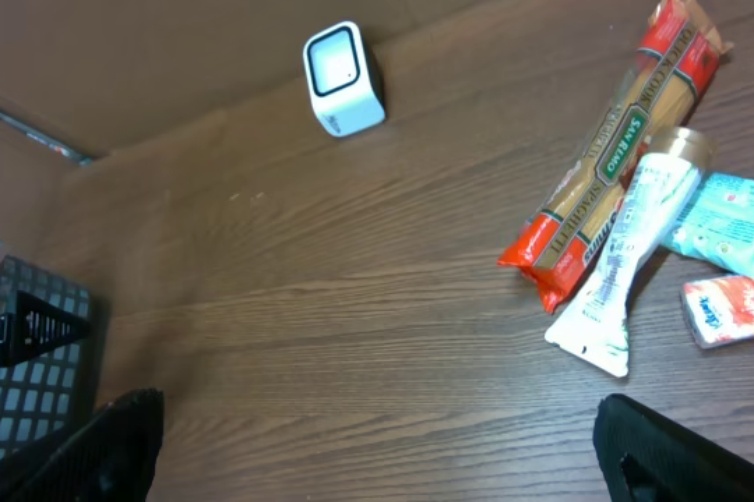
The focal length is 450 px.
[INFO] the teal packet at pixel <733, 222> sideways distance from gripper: 28.6 cm right
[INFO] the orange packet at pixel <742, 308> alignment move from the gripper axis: 27.4 cm right, then 11.2 cm down
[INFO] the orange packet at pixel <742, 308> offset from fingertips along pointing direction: 22.1 cm
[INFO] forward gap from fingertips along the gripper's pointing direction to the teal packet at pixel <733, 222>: 27.1 cm
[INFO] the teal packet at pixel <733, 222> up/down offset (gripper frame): 6.0 cm down
